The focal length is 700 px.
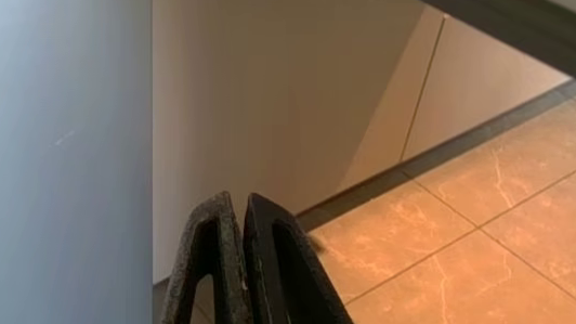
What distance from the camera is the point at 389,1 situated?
1.08m

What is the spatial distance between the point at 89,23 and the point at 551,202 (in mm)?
1085

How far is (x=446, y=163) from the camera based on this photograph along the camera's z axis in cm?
154.0

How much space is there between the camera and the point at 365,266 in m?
1.29

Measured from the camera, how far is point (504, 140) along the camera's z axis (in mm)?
1612

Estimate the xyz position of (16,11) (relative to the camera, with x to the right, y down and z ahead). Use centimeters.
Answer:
(-24.3, -13.6, 61.3)

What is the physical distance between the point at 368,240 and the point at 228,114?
0.48 metres

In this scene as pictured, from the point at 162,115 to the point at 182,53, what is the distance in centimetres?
8.3

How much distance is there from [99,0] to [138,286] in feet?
1.38

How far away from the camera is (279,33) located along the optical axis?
37.82 inches

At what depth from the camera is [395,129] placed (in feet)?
4.29

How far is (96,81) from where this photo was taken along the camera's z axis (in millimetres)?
712

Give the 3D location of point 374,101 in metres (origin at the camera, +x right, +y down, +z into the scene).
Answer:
(0.136, -0.098, 1.208)

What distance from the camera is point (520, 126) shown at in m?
1.66

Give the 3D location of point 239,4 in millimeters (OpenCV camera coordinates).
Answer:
(-63, -192, 883)

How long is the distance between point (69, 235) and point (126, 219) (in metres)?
0.08

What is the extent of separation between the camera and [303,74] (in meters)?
1.05

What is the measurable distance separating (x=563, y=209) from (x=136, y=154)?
0.96 metres
